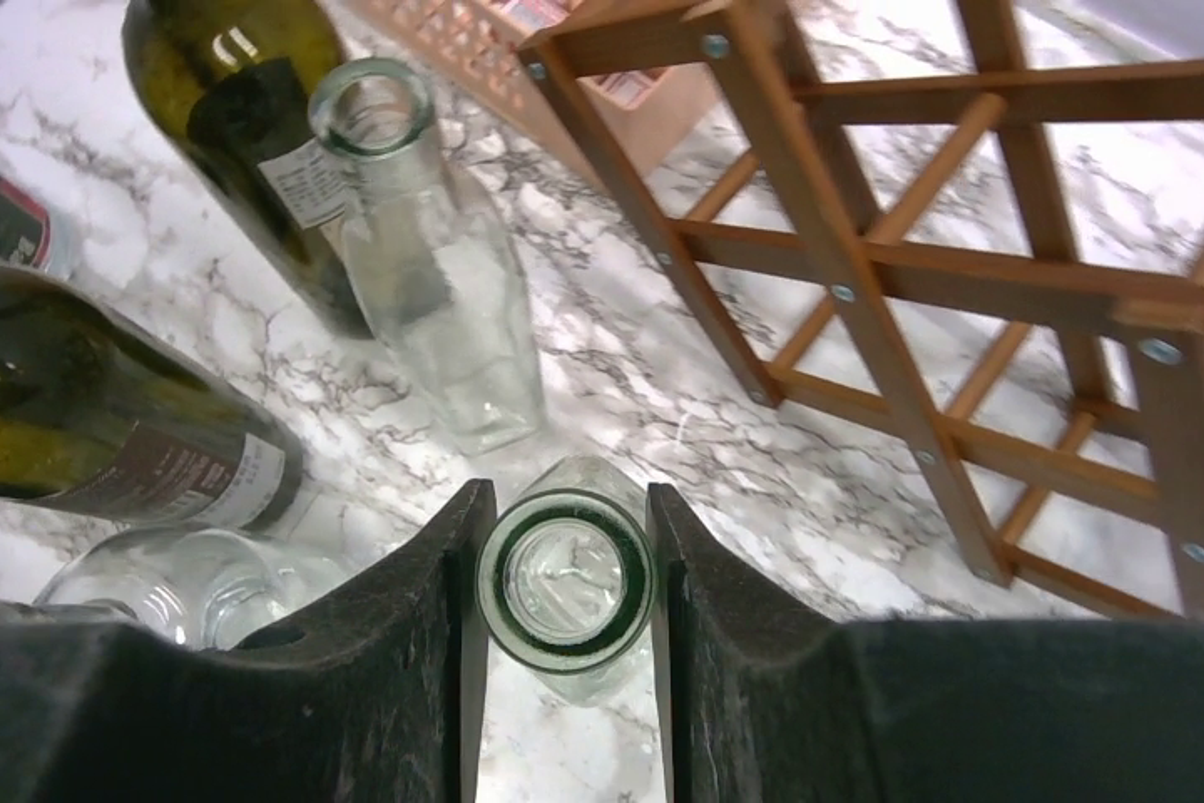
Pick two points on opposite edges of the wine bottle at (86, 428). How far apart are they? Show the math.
Actual size ≈ 7.1 cm
Edges: (71, 510), (108, 309)
Size in pixels = sqrt((108 - 71)^2 + (510 - 309)^2) = 204 px
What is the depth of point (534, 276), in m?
0.439
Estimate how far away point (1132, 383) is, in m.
0.213
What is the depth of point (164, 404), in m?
0.263
